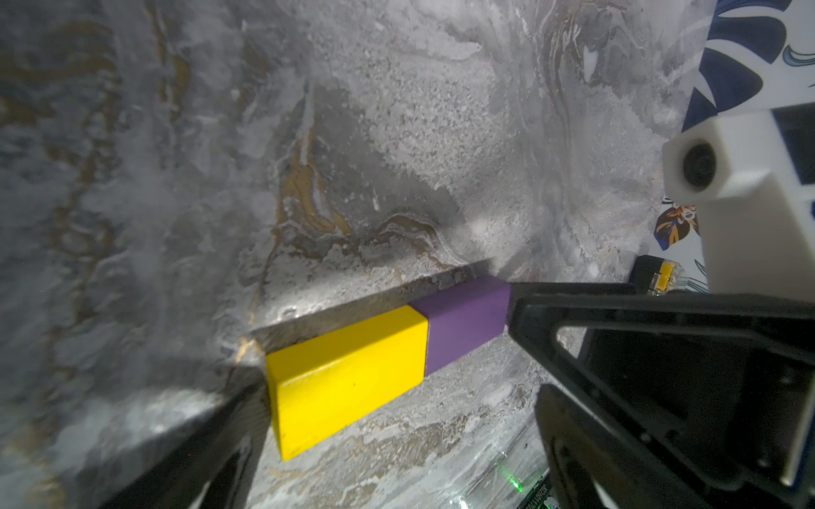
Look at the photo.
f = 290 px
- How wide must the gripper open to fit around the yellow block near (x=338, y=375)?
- 1.3 inches.
